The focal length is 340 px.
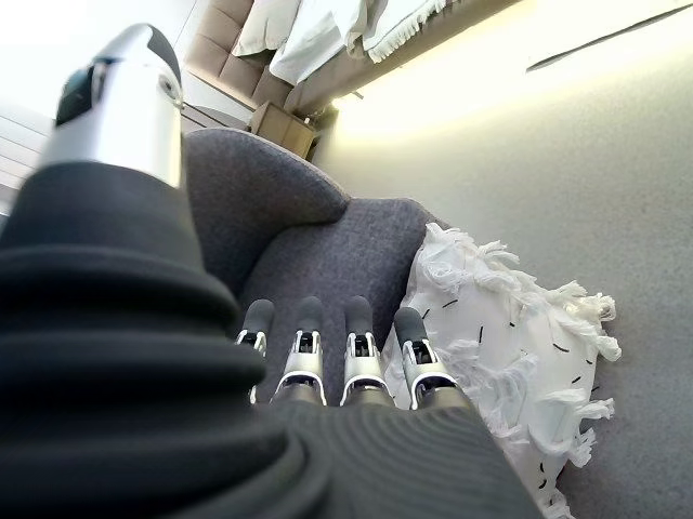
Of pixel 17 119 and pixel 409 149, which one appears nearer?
pixel 409 149

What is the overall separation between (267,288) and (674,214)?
77.2 centimetres

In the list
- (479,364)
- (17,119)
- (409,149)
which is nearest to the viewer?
(479,364)

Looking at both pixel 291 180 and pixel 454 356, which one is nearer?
pixel 454 356

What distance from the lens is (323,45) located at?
1.558 meters

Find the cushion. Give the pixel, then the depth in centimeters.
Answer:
[509,357], 45.4 centimeters

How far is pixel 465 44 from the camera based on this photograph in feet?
3.316

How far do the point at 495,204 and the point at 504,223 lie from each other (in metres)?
0.061

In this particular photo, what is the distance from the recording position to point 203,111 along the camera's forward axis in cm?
196.4

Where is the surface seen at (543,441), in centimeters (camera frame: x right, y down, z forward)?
(29.2, 26.3, 45.6)

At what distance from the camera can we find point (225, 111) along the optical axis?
2.060 metres

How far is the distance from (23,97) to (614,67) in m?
2.337

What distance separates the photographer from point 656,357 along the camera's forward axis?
1.708ft

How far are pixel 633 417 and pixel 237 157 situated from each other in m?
0.802

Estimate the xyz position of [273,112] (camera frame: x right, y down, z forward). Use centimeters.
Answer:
(-26.3, -70.9, 185.7)

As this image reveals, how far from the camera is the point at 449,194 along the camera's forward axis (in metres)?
0.979

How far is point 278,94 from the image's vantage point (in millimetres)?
2094

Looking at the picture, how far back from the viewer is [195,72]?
1941mm
